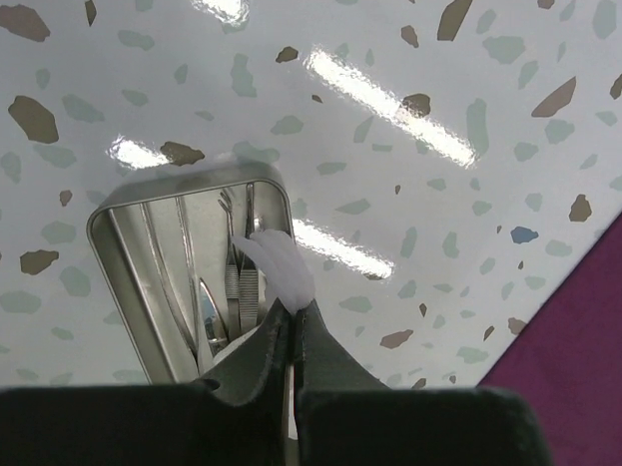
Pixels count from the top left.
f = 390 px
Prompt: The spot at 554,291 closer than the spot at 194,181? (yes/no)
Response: No.

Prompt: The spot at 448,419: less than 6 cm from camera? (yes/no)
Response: Yes.

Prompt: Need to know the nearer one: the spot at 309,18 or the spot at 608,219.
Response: spot at 309,18

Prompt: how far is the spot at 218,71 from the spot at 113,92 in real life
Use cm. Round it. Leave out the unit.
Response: 5

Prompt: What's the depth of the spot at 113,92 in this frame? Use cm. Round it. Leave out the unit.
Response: 17

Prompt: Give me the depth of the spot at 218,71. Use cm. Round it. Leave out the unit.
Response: 17

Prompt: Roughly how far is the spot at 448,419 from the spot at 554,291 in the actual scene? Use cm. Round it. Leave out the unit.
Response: 28

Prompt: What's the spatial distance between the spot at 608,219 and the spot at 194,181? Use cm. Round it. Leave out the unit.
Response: 25

